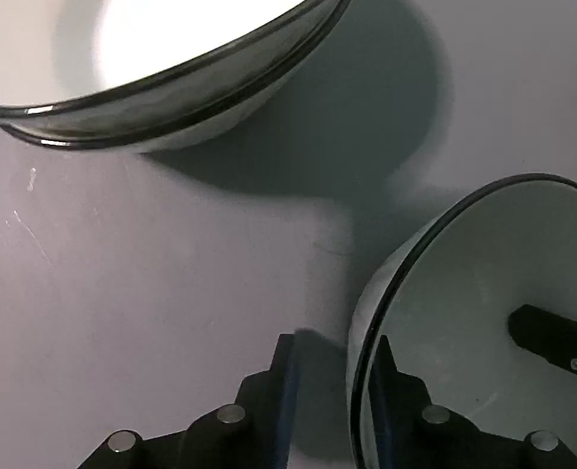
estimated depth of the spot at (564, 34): 18.4 cm.
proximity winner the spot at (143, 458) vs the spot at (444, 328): The spot at (143, 458).
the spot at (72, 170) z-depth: 15.4 cm.
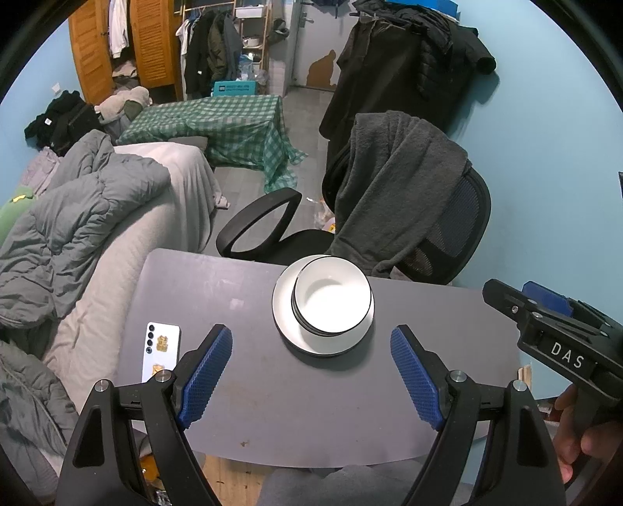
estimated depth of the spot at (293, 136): 170.7 cm.
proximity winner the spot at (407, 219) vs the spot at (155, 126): The spot at (407, 219).
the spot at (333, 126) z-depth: 114.9 cm.
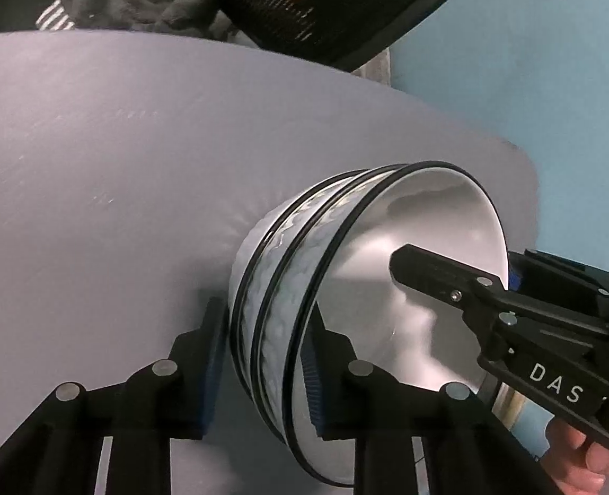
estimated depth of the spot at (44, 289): 12.4 cm.
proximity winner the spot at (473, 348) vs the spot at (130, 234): The spot at (130, 234).
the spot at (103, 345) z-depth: 14.0 cm.
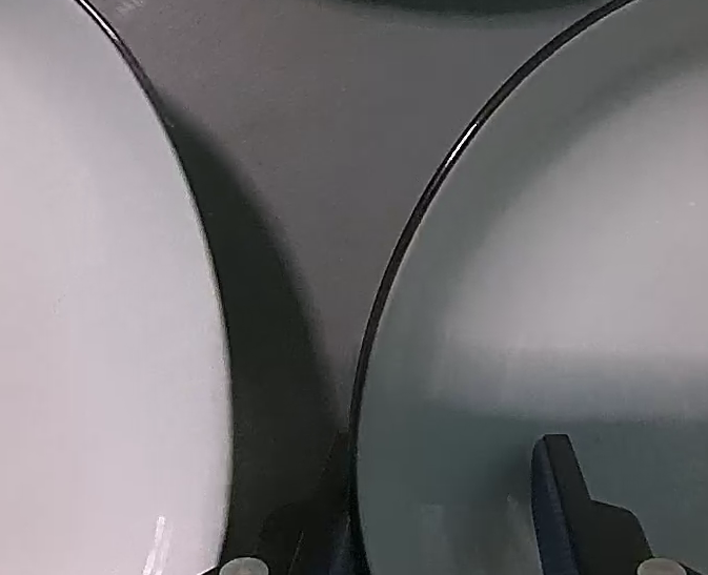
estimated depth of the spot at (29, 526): 12.0 cm.
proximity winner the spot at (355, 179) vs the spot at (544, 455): The spot at (544, 455).
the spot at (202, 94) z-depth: 13.2 cm.
